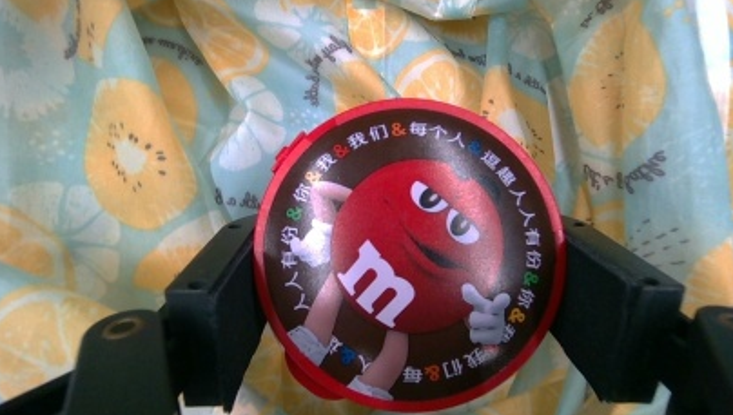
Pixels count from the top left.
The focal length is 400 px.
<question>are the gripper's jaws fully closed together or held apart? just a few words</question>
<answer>held apart, around a round container</answer>
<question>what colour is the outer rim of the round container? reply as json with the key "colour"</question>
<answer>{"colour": "red"}</answer>
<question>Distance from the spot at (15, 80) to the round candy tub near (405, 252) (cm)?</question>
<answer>13.7</answer>
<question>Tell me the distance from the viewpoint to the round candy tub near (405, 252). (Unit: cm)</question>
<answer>8.0</answer>
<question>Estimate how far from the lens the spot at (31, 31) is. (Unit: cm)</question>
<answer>12.8</answer>
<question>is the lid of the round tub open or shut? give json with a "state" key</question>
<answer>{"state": "shut"}</answer>
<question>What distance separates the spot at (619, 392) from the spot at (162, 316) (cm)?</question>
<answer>8.1</answer>
